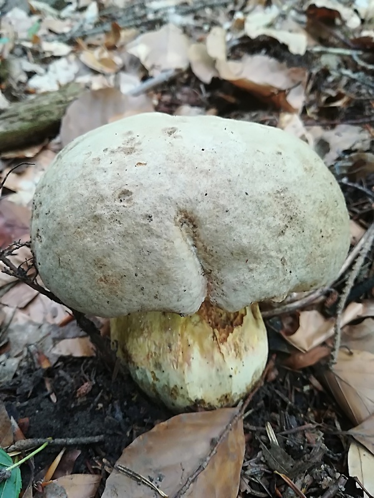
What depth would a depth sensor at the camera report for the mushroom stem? 287 mm
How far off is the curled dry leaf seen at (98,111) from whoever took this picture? 421 mm
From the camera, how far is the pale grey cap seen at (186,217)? 246 mm
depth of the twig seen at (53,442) 282 mm
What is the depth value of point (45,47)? 567 mm
